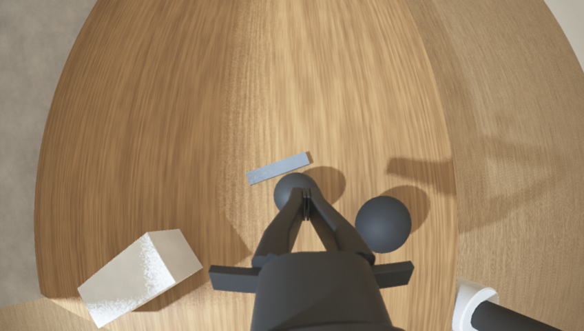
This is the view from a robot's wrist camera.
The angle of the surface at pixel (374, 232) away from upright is 52 degrees.
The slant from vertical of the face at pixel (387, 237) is 65 degrees.
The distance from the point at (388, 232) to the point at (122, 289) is 30.0 cm.
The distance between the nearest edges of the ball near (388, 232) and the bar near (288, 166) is 8.3 cm.
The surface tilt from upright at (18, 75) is 0 degrees.
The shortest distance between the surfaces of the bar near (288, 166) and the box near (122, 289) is 11.5 cm.
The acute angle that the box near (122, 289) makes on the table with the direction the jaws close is 36 degrees.
